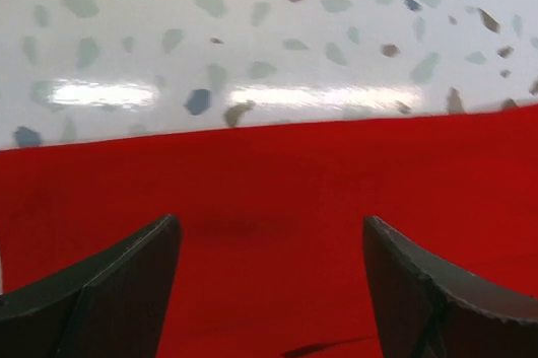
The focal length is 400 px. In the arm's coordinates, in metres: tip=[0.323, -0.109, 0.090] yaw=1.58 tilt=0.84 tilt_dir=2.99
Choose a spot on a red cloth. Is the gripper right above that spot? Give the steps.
Red cloth: pixel (500, 193)
Where the gripper would land: (252, 199)
Error right in the image ≈ 0.157 m
Error up in the image ≈ 0.001 m
Image right, in the arm's axes = (cos(yaw), sin(yaw)) = (cos(1.58), sin(1.58)) = (-0.009, 1.000)
Image up, in the arm's axes = (-sin(yaw), cos(yaw)) = (-1.000, -0.009)
Move = error right · image right + error up · image up = 0.157 · (-0.009, 1.000) + 0.001 · (-1.000, -0.009) = (-0.002, 0.157) m
Target = tip + move = (0.323, -0.109) + (-0.002, 0.157) = (0.321, 0.048) m
Distance to move = √((-0.002)² + 0.157²) = 0.157 m
Lined up (within 0.02 m)? 0.157 ≥ 0.02, so no
